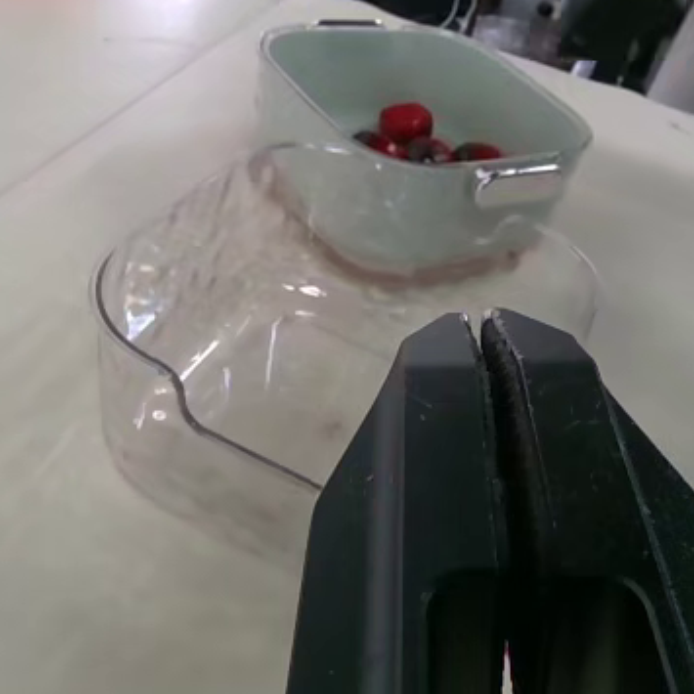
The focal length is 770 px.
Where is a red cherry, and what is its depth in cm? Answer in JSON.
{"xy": [401, 122], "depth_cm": 41.7}
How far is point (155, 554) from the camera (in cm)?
24.4
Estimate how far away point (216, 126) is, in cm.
46.7
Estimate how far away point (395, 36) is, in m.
0.434
